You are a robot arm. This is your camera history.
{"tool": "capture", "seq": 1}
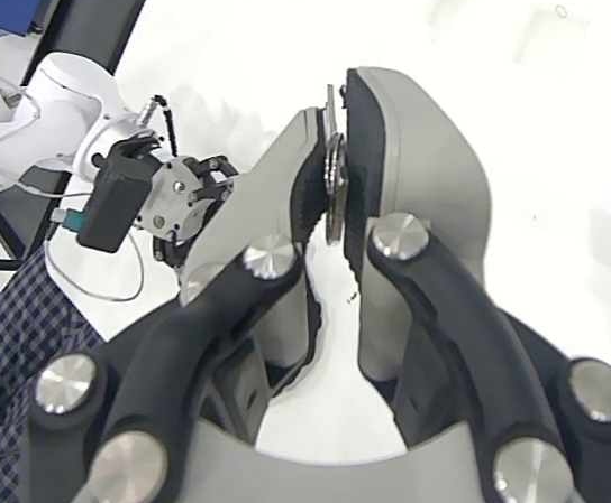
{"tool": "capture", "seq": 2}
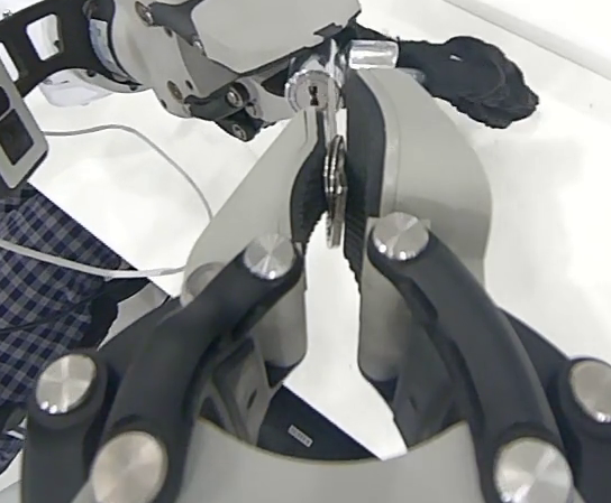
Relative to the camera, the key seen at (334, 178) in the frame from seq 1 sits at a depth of 121 mm.
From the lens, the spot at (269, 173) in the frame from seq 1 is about 110 mm away.
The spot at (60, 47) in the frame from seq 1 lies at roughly 1296 mm from the camera.
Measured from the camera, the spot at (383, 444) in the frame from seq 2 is 494 mm away.
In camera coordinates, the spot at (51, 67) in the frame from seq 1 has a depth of 494 mm.
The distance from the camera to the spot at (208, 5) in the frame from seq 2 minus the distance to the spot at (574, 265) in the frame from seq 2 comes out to -230 mm.
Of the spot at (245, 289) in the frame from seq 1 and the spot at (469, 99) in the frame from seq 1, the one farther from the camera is the spot at (469, 99) in the frame from seq 1.
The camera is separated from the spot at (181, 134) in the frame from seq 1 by 640 mm.
